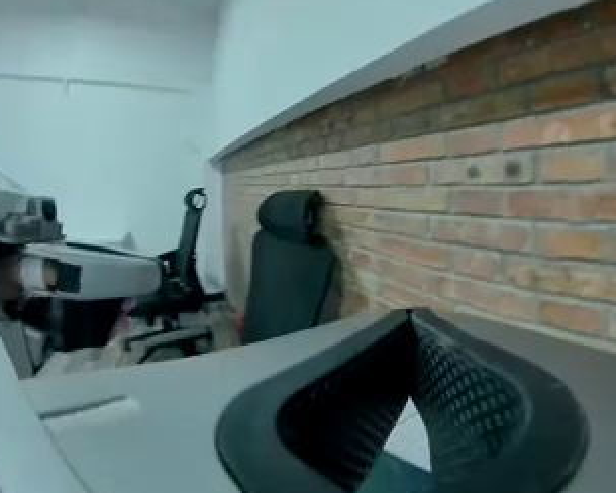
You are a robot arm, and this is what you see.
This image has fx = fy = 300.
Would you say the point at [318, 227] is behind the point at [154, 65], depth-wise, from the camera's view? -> no
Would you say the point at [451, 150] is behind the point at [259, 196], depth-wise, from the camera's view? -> no
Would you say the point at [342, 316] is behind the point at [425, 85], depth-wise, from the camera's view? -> yes
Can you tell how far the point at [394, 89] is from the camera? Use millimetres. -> 647
